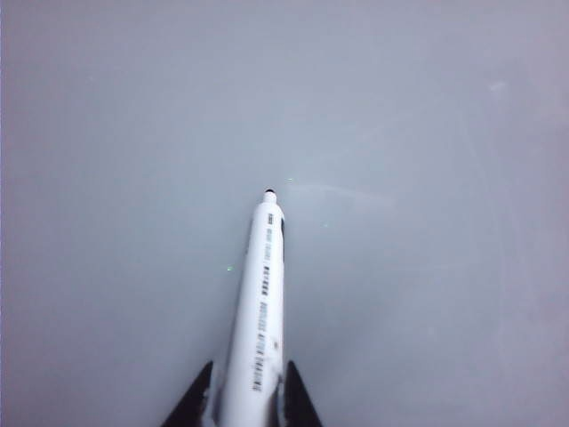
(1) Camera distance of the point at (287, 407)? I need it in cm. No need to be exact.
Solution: 8 centimeters
